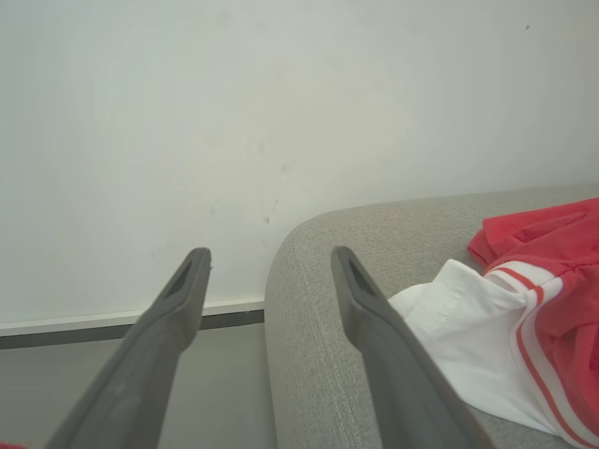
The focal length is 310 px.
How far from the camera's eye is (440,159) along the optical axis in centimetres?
52.7

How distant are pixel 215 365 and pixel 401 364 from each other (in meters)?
0.58

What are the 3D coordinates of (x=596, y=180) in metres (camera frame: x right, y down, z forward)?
(0.547, -0.081, 0.576)

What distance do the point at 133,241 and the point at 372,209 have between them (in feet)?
1.32

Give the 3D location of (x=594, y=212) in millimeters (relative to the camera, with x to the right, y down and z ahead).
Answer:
(155, -6, 163)

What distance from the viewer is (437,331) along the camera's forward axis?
0.557ft

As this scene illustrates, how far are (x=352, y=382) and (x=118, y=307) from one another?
54.9 centimetres

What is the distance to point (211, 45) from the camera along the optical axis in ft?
1.33

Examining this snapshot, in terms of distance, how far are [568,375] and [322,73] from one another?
42.4cm

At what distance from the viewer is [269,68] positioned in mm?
430

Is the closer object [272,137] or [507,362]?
[507,362]

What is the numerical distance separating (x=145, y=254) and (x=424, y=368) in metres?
0.55

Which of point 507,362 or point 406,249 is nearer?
point 507,362

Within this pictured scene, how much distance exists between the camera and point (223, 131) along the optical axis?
0.46m

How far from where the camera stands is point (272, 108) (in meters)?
0.45

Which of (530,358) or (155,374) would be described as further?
(530,358)

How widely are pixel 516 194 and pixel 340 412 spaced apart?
35.2 centimetres

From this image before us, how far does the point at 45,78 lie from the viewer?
39.0cm

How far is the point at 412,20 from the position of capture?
16.80 inches

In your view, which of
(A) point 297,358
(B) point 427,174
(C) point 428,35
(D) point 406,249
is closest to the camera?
(A) point 297,358

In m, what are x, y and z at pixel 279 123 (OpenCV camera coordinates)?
(-0.030, -0.150, 0.465)

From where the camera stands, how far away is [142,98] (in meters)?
0.42

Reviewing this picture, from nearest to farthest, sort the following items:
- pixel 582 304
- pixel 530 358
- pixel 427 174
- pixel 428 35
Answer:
pixel 582 304 < pixel 530 358 < pixel 428 35 < pixel 427 174
